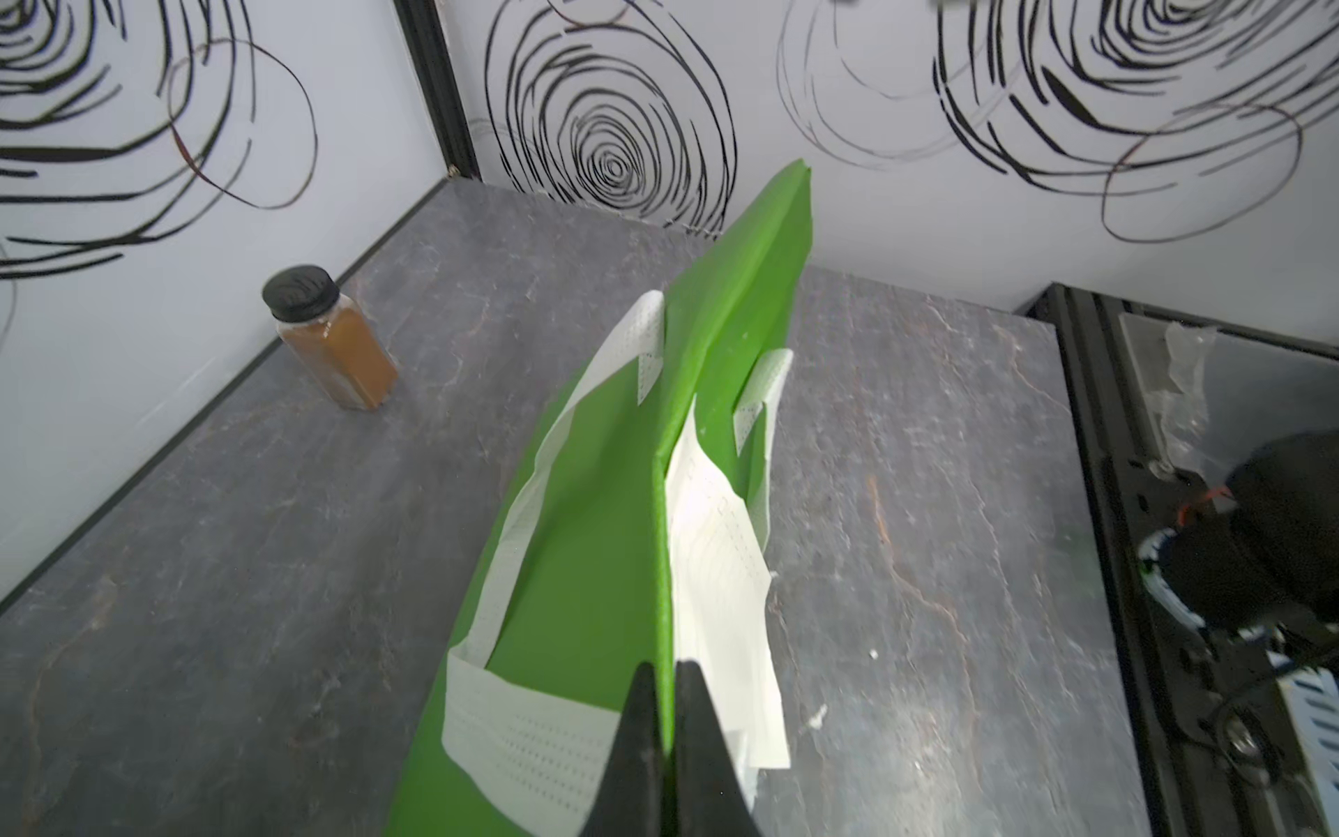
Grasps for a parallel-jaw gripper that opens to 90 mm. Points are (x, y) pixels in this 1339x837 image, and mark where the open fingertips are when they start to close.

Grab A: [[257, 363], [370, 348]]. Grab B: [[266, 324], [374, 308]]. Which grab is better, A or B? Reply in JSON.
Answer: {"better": "B", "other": "slips"}

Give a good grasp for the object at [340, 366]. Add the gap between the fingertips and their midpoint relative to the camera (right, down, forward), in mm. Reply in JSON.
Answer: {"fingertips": [[292, 361], [348, 284]], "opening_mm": 76, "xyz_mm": [-252, -70, 343]}

